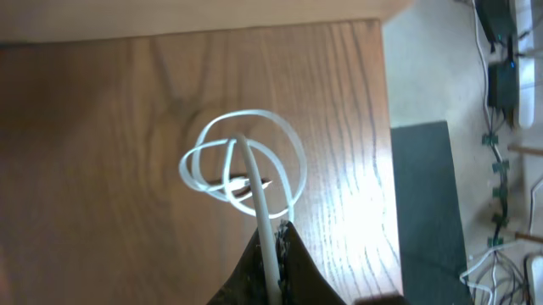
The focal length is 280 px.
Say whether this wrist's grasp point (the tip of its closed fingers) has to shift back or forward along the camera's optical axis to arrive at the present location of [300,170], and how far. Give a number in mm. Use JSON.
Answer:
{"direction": "forward", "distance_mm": 231}

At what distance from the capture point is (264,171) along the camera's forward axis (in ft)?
1.050

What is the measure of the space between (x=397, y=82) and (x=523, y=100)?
636mm

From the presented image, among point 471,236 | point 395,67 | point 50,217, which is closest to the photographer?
point 50,217

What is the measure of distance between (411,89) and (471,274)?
3.073ft

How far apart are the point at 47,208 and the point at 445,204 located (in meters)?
1.458

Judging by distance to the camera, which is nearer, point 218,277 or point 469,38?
point 218,277

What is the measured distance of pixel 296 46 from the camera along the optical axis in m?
0.317

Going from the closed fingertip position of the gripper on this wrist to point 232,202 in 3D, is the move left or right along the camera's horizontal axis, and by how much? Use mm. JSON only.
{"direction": "left", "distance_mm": 42}

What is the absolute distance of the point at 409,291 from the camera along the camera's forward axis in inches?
49.72

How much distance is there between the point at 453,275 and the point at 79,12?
5.418 ft

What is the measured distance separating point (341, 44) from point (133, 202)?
0.299 meters

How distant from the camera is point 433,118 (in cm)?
124.4

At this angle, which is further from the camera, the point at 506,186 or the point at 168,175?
the point at 506,186

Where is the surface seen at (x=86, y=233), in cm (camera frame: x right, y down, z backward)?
(-20.1, 9.1, -30.1)

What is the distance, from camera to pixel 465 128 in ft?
4.163

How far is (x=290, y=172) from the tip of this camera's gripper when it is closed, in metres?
0.231

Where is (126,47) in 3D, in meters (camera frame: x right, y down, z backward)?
(-0.153, -0.113, -0.295)

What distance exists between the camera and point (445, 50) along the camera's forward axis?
48.59 inches

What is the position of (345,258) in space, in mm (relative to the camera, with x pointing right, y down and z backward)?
(95, 133, -339)

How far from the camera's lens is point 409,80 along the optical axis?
3.998ft

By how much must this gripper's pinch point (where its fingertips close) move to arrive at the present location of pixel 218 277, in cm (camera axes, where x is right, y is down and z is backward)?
(-5.9, 11.3, -22.6)

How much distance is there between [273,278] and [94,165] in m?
0.304

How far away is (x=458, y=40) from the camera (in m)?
1.238

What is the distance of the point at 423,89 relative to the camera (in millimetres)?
1231

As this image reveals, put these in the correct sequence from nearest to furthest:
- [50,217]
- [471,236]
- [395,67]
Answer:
[50,217], [395,67], [471,236]
